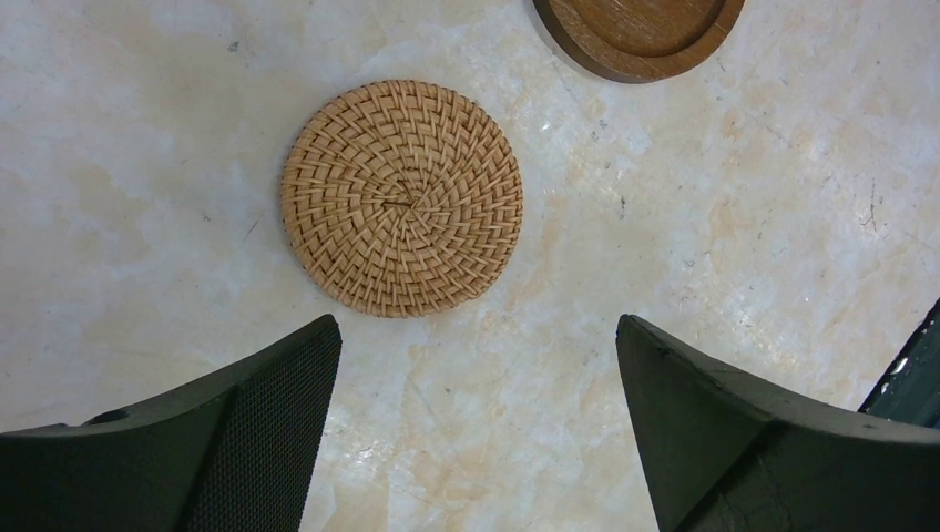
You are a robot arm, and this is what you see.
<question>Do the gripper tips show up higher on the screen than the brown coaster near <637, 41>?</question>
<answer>No.</answer>
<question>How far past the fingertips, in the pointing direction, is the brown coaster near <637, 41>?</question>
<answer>~5.1 in.</answer>
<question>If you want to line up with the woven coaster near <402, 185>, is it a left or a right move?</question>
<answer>Left.</answer>
